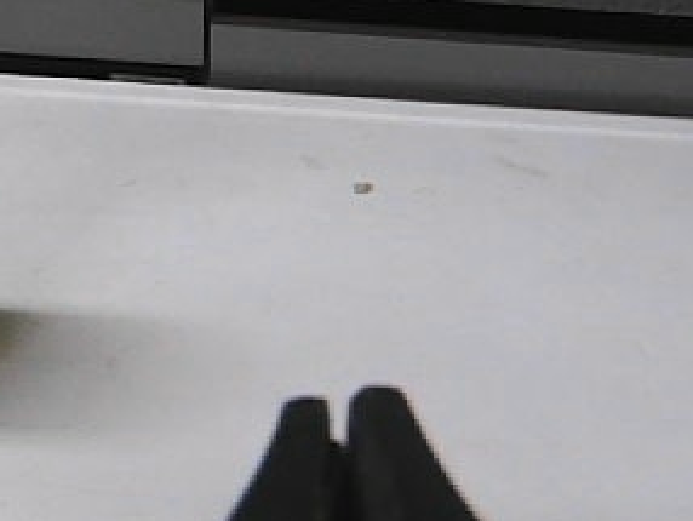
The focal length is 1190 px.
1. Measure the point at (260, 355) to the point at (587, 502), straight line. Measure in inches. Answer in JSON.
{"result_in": 4.7}
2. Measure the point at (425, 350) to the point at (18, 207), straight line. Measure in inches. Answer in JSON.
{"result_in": 7.1}
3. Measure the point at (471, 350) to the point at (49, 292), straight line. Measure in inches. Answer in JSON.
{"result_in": 6.0}
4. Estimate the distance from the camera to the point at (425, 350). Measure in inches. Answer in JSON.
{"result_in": 16.5}
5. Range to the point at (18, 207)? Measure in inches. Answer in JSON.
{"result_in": 19.1}
